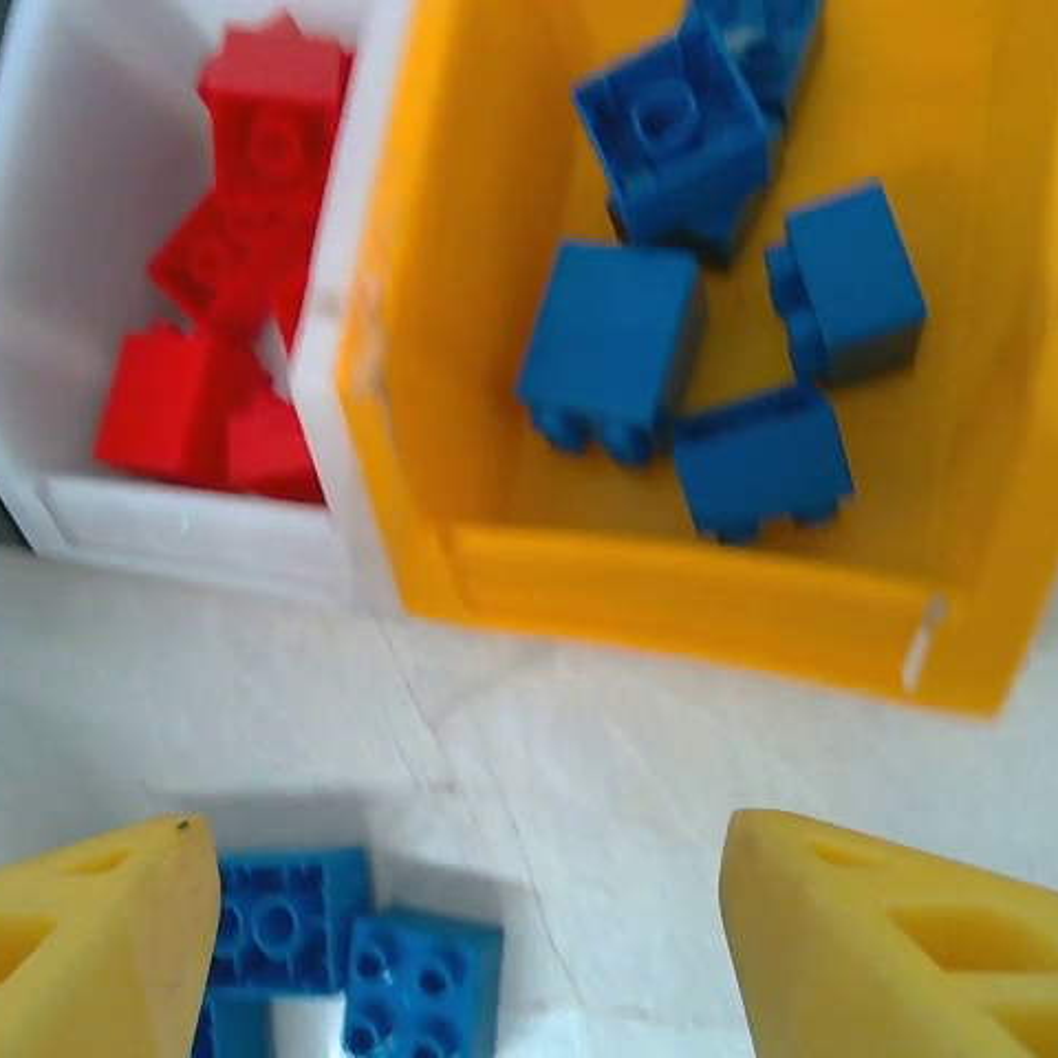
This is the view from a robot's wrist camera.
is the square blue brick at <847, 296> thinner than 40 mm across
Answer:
Yes.
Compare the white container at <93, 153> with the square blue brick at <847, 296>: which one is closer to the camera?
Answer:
square blue brick
